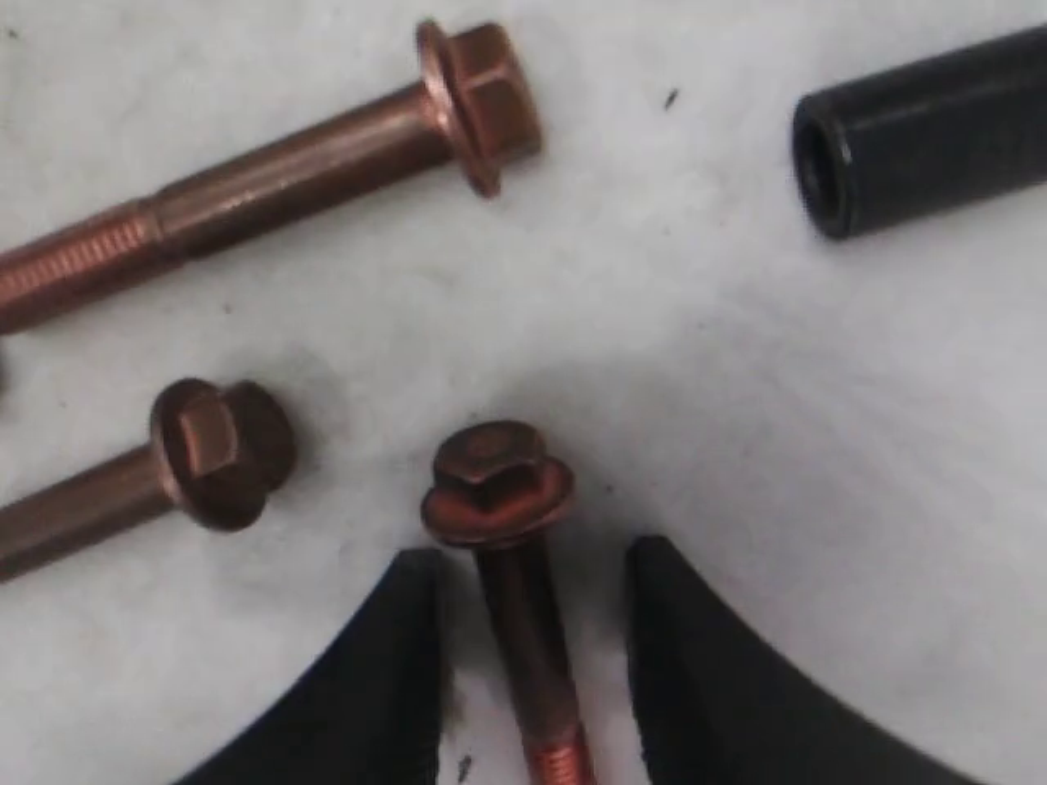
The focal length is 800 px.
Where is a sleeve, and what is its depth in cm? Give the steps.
Pixel: (933, 131)
Edges: (909, 63), (951, 208)
Apparent span = sqrt((951 - 909)^2 + (208 - 63)^2) = 151 px
Physical span ≈ 1.7 cm
Depth = focal length * physical span / apparent span = 800 * 1.7 / 151 = 9.0 cm
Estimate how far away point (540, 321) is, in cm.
10.2
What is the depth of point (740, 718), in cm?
7.3
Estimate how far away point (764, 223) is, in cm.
9.9
